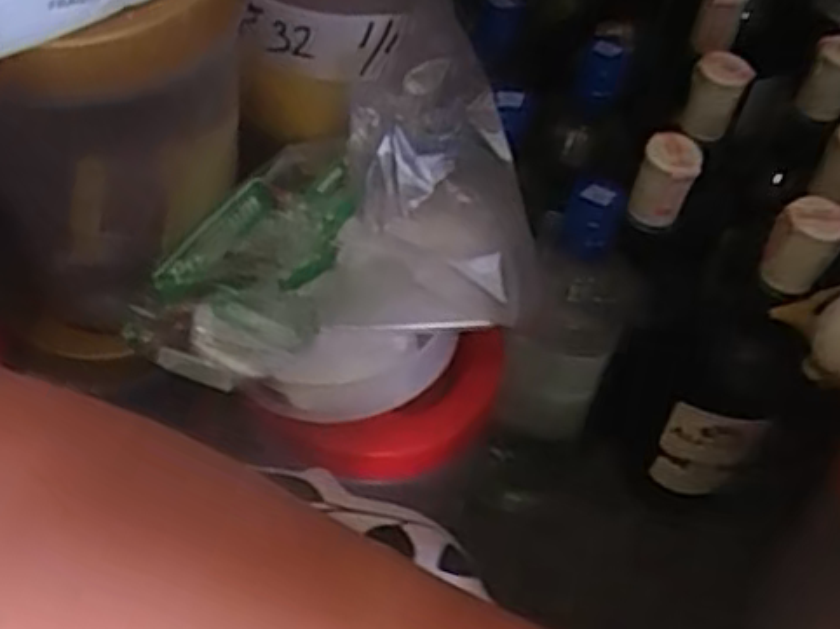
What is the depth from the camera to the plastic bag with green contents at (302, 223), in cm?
51.1
